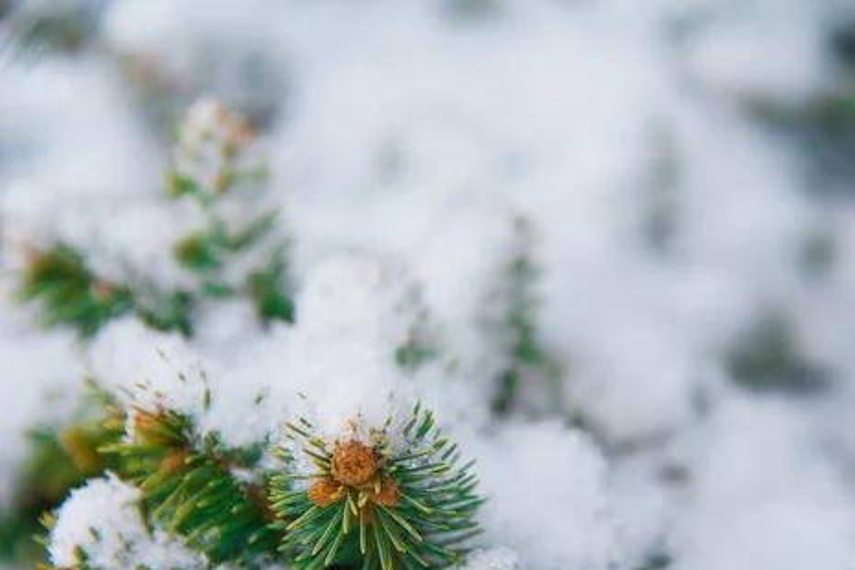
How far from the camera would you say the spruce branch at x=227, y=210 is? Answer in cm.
19.8cm
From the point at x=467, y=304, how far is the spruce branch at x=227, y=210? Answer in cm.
5.2cm
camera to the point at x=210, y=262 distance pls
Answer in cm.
19.6cm
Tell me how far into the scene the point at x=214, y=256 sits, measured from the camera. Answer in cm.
19.6cm
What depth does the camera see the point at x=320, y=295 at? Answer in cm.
17.9cm
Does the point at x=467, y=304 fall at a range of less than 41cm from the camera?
yep
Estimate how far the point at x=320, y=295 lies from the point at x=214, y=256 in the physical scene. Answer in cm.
3.2cm
